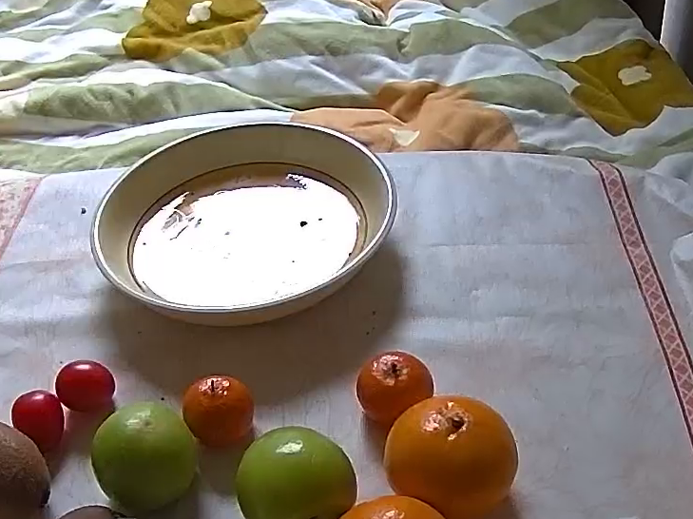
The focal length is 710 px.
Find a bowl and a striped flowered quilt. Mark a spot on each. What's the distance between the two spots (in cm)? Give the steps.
Bowl: at (232, 226), depth ~ 46.5 cm
Striped flowered quilt: at (496, 42), depth ~ 92.9 cm
Gap across the image ~ 45.1 cm
Depth gap = 92.9 - 46.5 = 46.4 cm
Straight-line distance = sqrt(gap across the image**2 + depth gap**2) = sqrt(45.1**2 + 46.4**2) = 64.7 cm
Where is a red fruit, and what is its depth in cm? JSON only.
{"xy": [37, 411], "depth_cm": 34.8}
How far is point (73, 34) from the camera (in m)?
1.040
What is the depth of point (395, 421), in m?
0.330
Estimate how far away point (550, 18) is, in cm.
104.3
